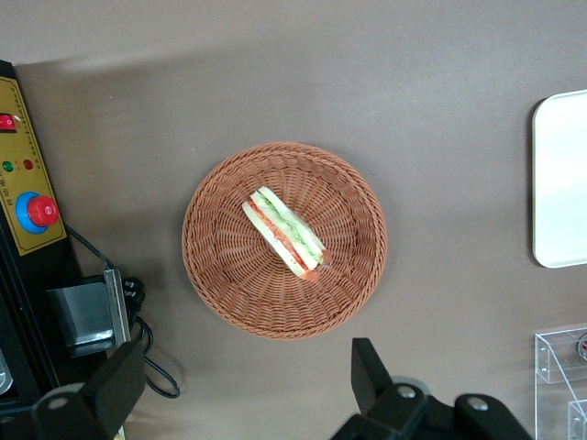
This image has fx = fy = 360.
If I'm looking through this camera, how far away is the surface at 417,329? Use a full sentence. Relative to the camera, the surface at 417,329 sits at a depth of 59.6 cm.
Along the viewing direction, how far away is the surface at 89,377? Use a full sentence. The camera sees the surface at 89,377 at a depth of 54.2 cm.
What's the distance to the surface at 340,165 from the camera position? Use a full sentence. From the viewpoint of this photo, the surface at 340,165 is 48.1 cm away.
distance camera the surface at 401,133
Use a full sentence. From where the picture was taken, the surface at 401,133 is about 52.5 cm away.
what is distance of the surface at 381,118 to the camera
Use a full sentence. Seen from the camera, the surface at 381,118 lies at a depth of 52.0 cm.
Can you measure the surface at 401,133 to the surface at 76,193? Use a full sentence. The distance from the surface at 401,133 to the surface at 76,193 is 49.9 cm.
